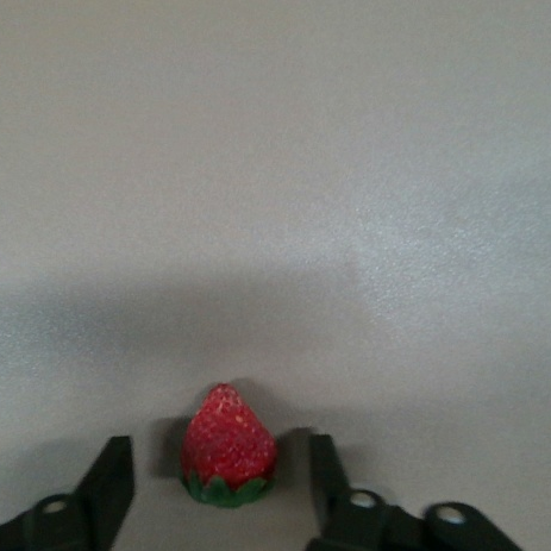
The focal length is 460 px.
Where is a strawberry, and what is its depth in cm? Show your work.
Pixel: (229, 449)
Edges: (193, 417), (258, 498)
Apparent size = √((258 - 193)² + (498 - 417)²) = 104 px
Actual size ≈ 3.3 cm
Depth = focal length × actual size / apparent size = 460 × 3.3 / 104 = 14.6 cm
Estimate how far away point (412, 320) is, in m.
0.16
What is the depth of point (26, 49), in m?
0.17
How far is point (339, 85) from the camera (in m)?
0.16
